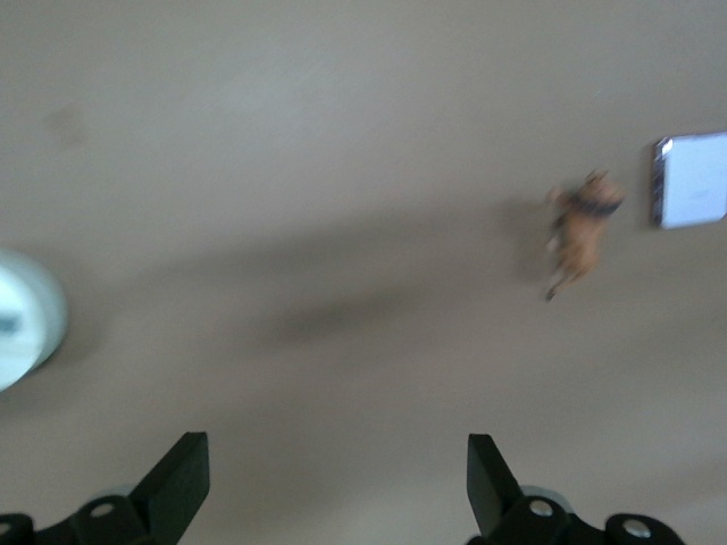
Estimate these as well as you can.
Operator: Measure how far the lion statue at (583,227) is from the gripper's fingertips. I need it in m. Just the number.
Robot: 0.333
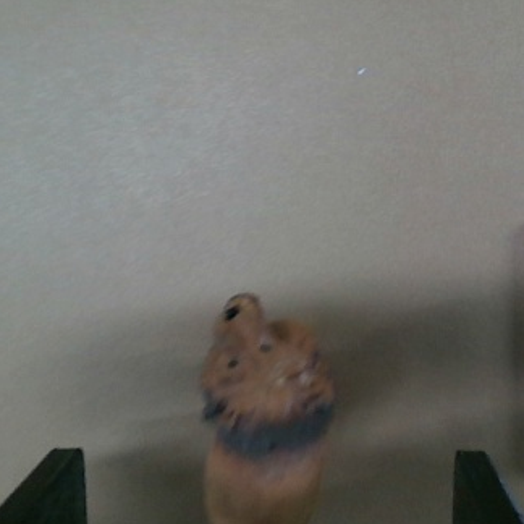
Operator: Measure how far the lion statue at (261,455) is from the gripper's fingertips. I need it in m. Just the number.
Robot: 0.019
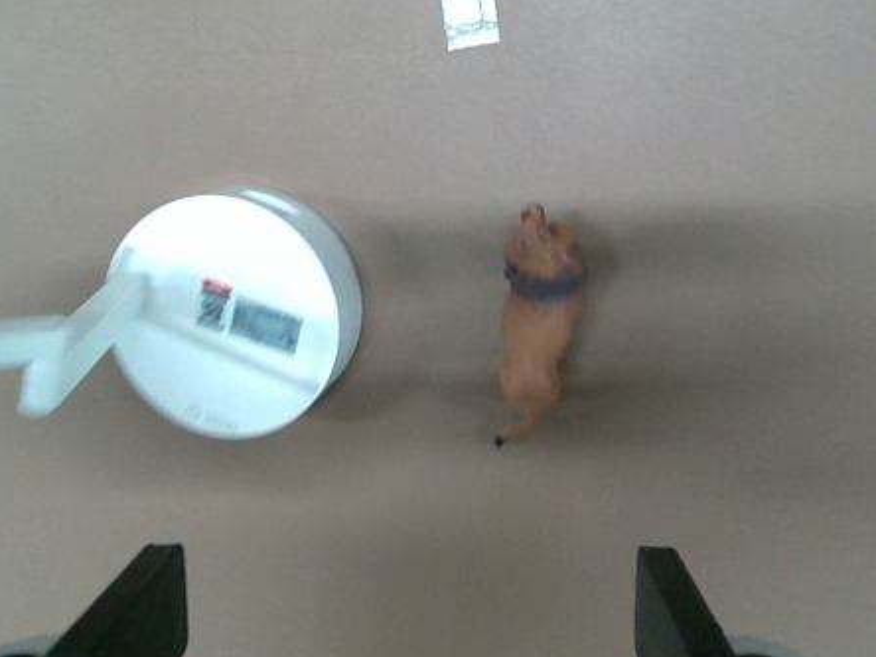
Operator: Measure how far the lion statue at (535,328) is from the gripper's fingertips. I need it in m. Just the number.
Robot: 0.162
